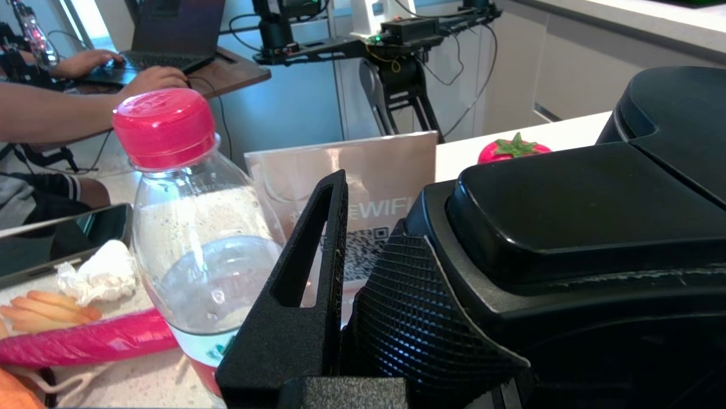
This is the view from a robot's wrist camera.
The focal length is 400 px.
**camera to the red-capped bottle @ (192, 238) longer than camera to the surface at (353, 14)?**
nope

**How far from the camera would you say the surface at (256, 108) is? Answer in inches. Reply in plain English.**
63.5 inches.

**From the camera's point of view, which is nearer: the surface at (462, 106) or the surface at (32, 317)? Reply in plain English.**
The surface at (32, 317) is closest.

